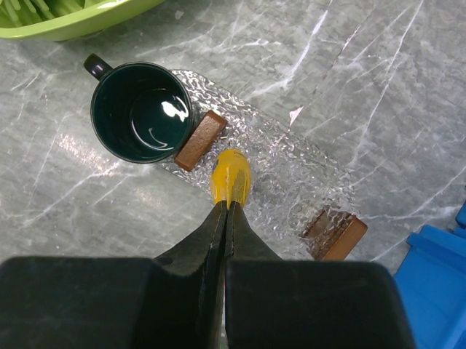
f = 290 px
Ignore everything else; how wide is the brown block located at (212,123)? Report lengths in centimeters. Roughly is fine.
2 centimeters or so.

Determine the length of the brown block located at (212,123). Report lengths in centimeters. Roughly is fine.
Probably 6 centimeters.

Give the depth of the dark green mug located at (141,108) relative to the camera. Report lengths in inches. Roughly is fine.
Roughly 13 inches.

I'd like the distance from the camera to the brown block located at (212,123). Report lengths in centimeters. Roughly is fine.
26 centimeters from the camera.

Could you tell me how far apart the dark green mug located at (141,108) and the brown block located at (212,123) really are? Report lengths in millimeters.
roughly 111 millimeters

